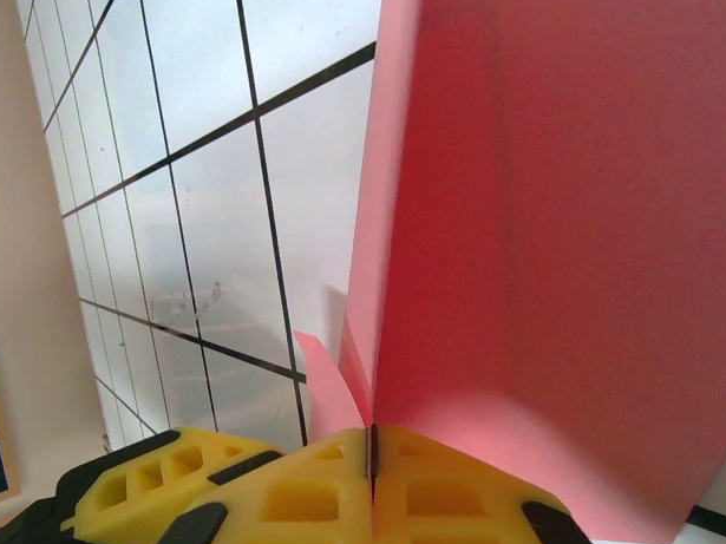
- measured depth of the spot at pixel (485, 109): 9.8 cm
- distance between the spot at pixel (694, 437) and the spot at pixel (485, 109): 7.2 cm
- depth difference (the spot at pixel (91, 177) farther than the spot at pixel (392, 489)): 33.4 cm
